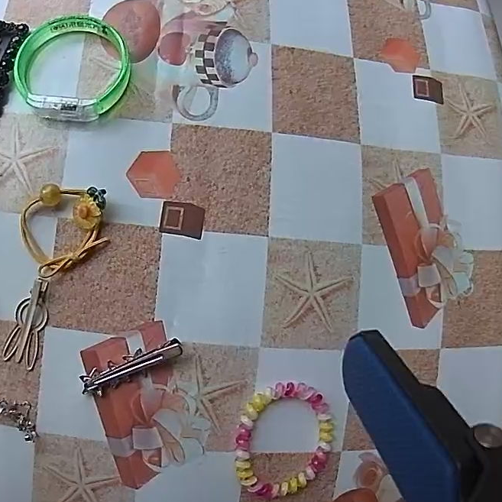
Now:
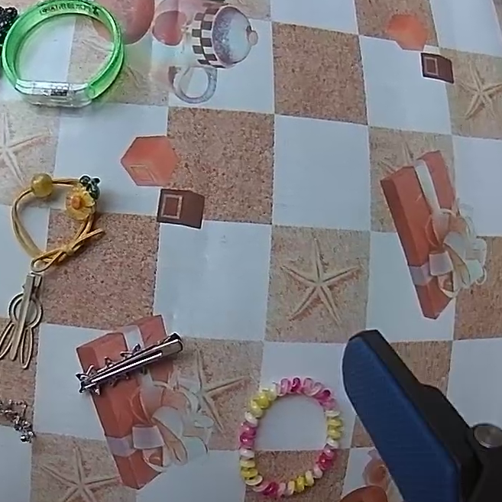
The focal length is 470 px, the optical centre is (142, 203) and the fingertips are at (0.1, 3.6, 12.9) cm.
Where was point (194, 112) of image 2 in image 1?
[196, 129]
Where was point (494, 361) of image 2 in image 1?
[481, 369]
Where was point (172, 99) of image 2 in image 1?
[175, 116]
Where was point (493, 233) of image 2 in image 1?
[480, 247]
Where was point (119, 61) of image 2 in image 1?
[126, 79]
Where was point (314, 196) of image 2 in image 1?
[308, 211]
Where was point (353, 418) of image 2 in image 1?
[348, 420]
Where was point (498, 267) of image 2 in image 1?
[484, 280]
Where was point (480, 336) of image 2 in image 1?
[467, 345]
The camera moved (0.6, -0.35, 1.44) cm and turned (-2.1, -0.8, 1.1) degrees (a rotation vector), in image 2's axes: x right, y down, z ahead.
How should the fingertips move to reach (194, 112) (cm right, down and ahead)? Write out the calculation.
In image 1: (196, 129)
Lens distortion: small
With the camera's turn undone = (196, 129) rotated by (2.1, 0.8, -1.1) degrees = (201, 110)
Shift in x = 201 - 194 = 7 px, too small to triangulate
Estimated depth ≈ 27.8 cm
Right of the camera = (x - centre x) × depth / focal length = (194 - 142) × 27.8 / 470 = 3.1 cm
Down from the camera = (y - centre y) × depth / focal length = (112 - 203) × 27.8 / 470 = -5.4 cm
Offset = (right, down, depth) - fingertips = (3.1, -5.4, 27.8) - (0.1, 3.6, 12.9) = (3.0, -9.0, 14.9) cm
Between the fingers? no
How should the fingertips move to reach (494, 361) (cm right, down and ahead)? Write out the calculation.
In image 1: (481, 369)
Lens distortion: significant, but it mostly cancels in the depth
With the camera's turn undone = (481, 369) rotated by (2.1, 0.8, -1.1) degrees = (490, 345)
Shift in y = 345 - 361 = -16 px
Pixels from centre = 345 - 203 = 142 px
Depth = (focal length × move down - pixels from centre × move ahead) / shift = (470 × (-0.35) - 142 × 1.44) / (-16) = (-164.5 - 204.48) / (-16) = -368.98 / (-16) = 23.1 cm
Right of the camera ≈ 23.0 cm
Down from the camera ≈ 10.3 cm
Offset = (right, down, depth) - fingertips = (23.0, 10.3, 23.1) - (0.1, 3.6, 12.9) = (22.9, 6.7, 10.2) cm
Between the fingers? no
